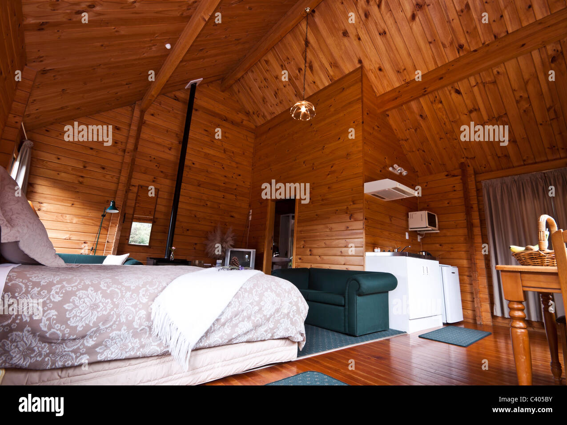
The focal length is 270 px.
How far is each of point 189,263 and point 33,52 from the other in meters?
3.57

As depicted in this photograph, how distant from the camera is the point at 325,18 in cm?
432

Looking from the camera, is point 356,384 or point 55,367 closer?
point 55,367

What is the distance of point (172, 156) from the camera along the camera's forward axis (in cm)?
554

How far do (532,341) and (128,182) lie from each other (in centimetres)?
630

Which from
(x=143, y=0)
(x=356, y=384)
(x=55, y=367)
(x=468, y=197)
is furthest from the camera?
(x=468, y=197)

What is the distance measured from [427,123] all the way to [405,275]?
2.76 metres

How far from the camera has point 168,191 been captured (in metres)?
5.41

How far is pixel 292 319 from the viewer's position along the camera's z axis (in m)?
2.02

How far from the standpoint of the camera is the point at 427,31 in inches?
147

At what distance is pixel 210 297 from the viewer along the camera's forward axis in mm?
1586

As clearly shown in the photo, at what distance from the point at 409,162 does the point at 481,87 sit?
168 cm

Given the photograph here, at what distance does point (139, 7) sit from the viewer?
109 inches

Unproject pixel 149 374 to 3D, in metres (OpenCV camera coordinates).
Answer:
(-0.71, 0.86, 1.44)

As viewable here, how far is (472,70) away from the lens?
365 centimetres

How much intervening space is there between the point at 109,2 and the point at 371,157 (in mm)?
3679

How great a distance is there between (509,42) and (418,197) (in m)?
2.67

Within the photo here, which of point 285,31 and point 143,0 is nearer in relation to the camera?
point 143,0

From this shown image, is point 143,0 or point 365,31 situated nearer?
point 143,0

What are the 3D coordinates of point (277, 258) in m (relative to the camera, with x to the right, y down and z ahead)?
(-0.15, 1.12, 6.67)

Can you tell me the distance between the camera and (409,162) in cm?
527

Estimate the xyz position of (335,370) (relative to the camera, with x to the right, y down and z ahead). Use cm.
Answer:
(36, 110, 189)

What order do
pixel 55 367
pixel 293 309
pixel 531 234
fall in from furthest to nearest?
pixel 531 234, pixel 293 309, pixel 55 367
